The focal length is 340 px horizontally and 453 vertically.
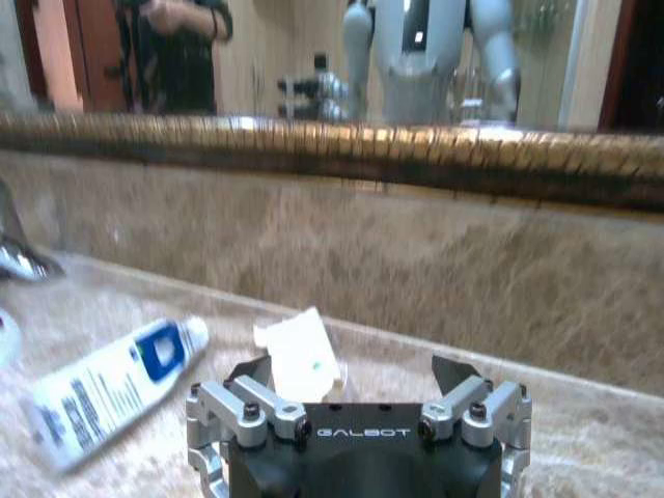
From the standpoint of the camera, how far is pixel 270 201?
42.1 cm

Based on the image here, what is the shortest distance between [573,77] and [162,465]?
6.168ft

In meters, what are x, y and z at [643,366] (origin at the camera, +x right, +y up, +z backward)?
(0.280, -0.075, -0.302)

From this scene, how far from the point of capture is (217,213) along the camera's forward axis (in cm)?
45.4

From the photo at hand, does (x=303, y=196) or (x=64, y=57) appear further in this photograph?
(x=64, y=57)

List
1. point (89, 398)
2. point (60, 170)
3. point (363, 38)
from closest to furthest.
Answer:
point (89, 398)
point (60, 170)
point (363, 38)

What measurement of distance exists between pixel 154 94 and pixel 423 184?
1.448 metres

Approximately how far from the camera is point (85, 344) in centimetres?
37.4

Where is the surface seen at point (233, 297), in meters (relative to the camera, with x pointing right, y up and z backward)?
(-0.138, -0.043, -0.464)

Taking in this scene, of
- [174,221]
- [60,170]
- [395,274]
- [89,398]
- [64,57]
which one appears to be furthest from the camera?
[64,57]

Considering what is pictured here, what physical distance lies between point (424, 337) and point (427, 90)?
32.06 inches

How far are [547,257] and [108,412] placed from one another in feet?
1.293

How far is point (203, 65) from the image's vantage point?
1479 millimetres

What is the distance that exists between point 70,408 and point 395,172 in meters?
0.320

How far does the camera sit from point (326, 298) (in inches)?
16.27

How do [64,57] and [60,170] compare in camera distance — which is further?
[64,57]

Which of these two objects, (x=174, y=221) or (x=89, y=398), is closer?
(x=89, y=398)

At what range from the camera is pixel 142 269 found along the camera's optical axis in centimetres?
52.6

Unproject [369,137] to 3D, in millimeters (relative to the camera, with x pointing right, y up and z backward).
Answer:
(37, 93, -354)

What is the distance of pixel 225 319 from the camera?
425 mm

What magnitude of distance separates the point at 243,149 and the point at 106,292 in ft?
0.851

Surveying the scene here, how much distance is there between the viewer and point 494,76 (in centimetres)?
99.1

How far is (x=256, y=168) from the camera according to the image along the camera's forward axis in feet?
1.382
